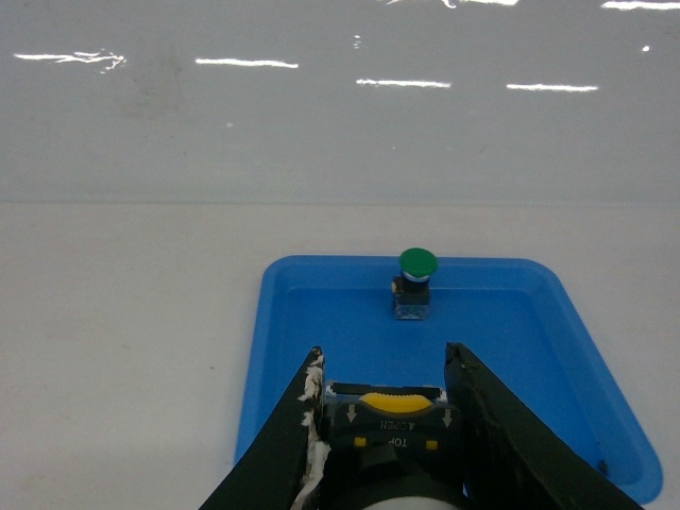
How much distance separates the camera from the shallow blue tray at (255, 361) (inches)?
14.9
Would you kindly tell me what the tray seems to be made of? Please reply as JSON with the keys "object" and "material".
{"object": "tray", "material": "plastic, by the look of it"}
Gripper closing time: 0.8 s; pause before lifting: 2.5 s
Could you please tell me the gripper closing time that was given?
0.8 s
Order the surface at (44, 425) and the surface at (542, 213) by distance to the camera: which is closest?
surface at (44, 425)
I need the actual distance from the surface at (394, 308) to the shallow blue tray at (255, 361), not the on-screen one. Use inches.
6.0
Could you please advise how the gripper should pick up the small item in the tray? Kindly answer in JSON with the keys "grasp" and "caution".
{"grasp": "close the fingers gently around the sides of its dark lower part", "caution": "avoid pressing down on the round top, and lift it clear of the tray's rim"}
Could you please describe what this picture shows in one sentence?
A black gripper reaches over a blue tray on a pale surface, and a small dark object with a round green top sits near the tray's far edge.
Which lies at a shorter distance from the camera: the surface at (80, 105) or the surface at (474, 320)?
surface at (474, 320)
